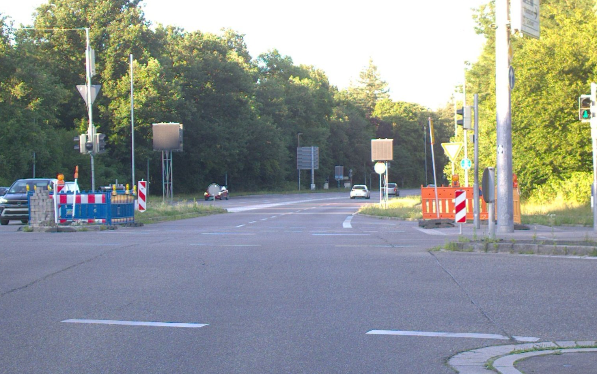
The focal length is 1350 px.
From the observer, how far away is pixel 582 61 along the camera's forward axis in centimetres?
5872

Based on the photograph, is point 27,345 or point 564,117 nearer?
point 27,345

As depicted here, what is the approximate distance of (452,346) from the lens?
1121 cm

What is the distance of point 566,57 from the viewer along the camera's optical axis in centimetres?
6045

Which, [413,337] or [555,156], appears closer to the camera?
[413,337]

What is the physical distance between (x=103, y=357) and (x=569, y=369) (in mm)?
3600

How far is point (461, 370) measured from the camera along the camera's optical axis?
10.1 m

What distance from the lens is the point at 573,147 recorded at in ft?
190

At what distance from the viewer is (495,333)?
1195cm

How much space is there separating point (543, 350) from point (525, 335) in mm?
750

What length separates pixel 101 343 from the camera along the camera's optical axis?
11.6 metres

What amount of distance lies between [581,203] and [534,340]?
1638 inches

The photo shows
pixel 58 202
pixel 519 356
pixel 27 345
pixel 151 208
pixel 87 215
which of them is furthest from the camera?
pixel 151 208

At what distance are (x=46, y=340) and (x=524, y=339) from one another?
13.6 feet

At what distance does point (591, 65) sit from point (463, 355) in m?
51.0

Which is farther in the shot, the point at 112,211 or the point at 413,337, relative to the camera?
the point at 112,211

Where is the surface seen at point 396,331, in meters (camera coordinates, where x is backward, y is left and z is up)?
(-12.21, -0.88, -1.30)

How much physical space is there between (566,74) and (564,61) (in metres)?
0.67

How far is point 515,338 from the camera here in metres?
11.6

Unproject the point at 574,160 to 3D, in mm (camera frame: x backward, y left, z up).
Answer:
(-57944, -11812, 1122)

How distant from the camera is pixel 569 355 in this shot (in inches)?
422

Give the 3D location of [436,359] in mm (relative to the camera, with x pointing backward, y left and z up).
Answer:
(-10451, -1062, -1324)

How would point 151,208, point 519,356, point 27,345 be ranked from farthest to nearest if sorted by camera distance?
point 151,208 > point 27,345 > point 519,356
